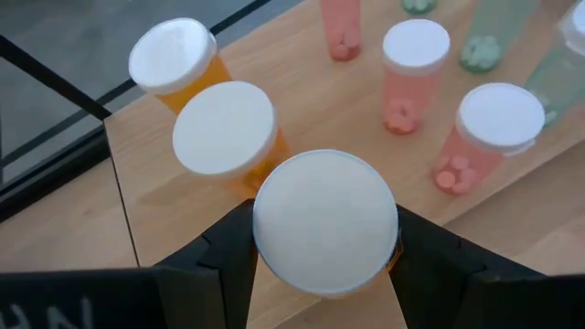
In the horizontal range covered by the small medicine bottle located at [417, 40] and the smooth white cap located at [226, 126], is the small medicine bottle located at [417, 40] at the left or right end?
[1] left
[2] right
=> [2] right
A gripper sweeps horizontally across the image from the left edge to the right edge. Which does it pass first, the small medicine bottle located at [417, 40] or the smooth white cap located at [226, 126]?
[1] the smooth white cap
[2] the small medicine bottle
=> [1] the smooth white cap
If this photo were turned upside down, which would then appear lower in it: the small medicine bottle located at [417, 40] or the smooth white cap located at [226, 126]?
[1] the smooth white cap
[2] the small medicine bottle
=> [2] the small medicine bottle
